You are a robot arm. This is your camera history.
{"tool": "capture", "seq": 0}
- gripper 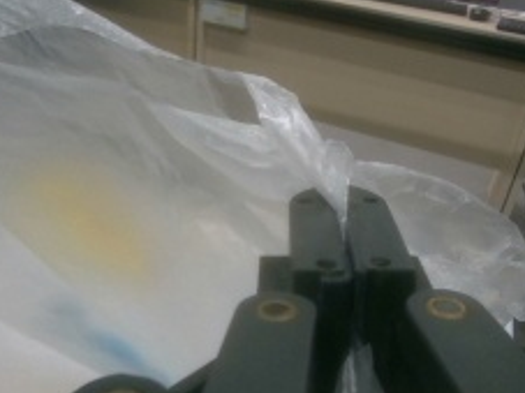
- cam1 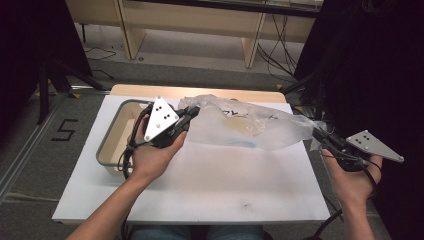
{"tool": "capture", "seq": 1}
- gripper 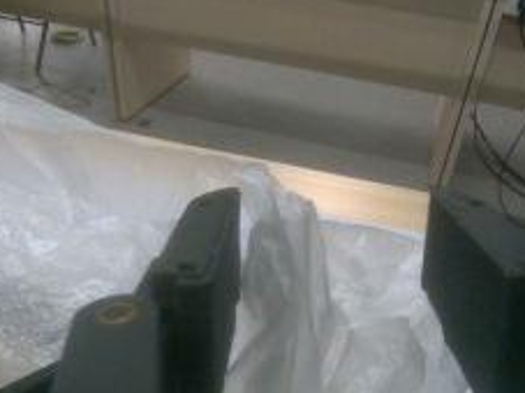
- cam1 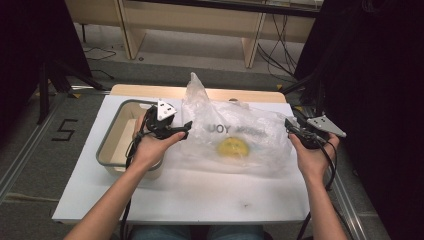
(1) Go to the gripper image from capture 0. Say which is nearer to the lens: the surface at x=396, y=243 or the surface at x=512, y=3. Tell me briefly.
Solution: It looks like the surface at x=396, y=243 is nearer.
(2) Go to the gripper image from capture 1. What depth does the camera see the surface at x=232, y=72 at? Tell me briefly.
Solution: 8.0 ft.
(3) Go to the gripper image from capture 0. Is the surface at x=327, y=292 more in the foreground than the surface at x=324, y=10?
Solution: Yes.
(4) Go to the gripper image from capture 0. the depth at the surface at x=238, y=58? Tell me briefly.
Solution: 6.0 ft, roughly.
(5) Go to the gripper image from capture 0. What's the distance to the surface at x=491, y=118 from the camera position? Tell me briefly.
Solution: I'd say 5.1 ft.
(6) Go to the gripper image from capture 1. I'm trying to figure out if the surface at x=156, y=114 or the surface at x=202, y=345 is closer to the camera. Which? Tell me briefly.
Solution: The closer one is the surface at x=202, y=345.
